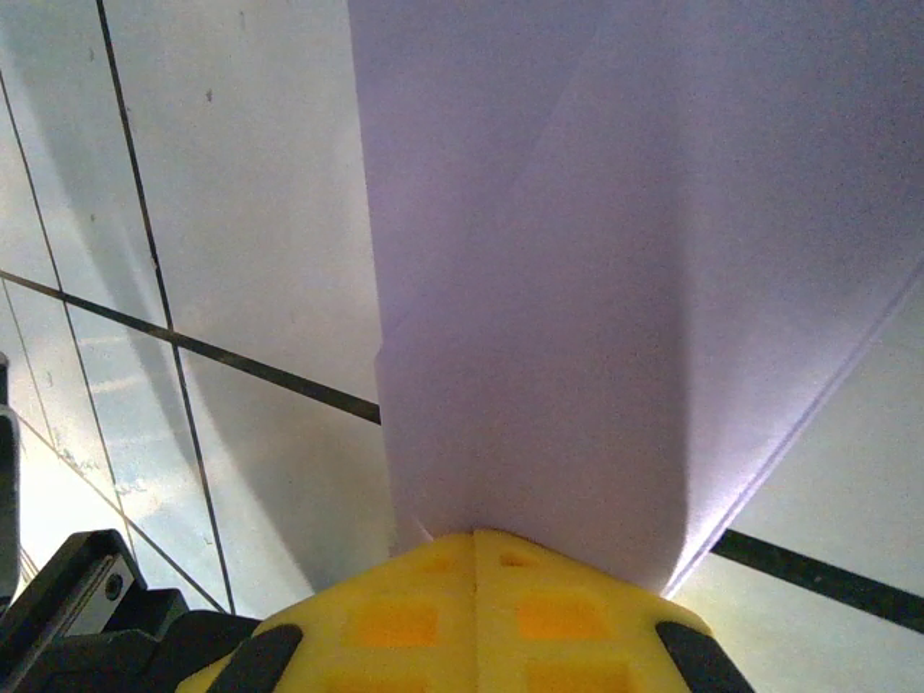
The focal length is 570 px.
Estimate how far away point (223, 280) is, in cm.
12.8
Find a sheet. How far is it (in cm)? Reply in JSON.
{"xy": [608, 289], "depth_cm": 6.6}
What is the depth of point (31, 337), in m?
0.279
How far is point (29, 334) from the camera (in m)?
0.277
